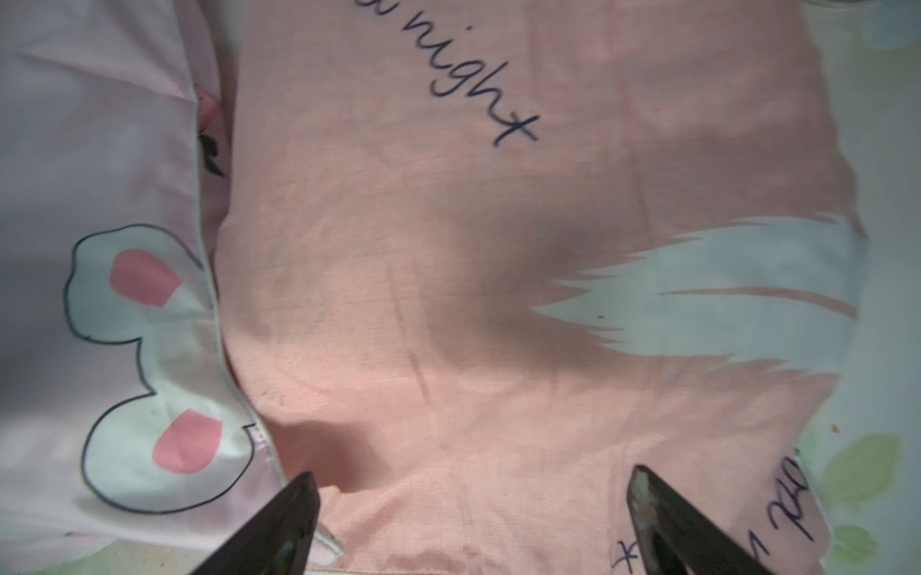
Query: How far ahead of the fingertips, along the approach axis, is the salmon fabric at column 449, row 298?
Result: 3.0 inches.
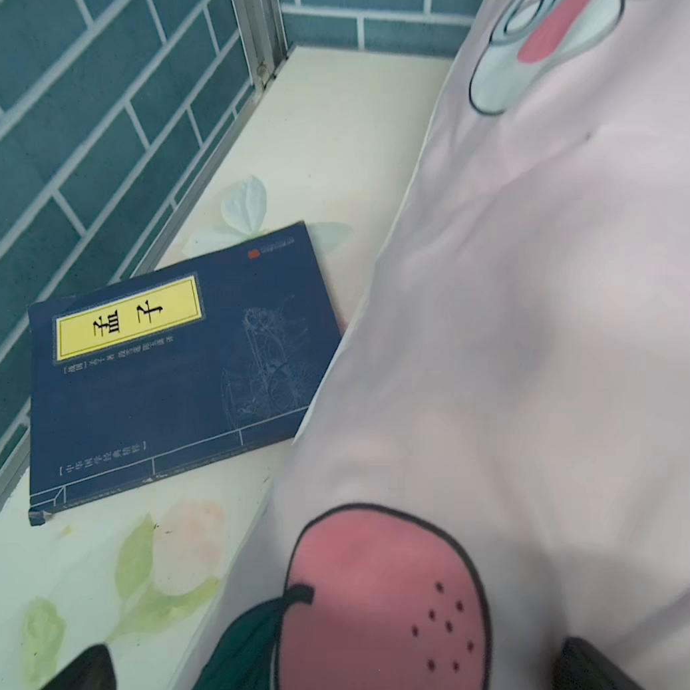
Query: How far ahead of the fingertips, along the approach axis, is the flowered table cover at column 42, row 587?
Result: 3.9 inches.
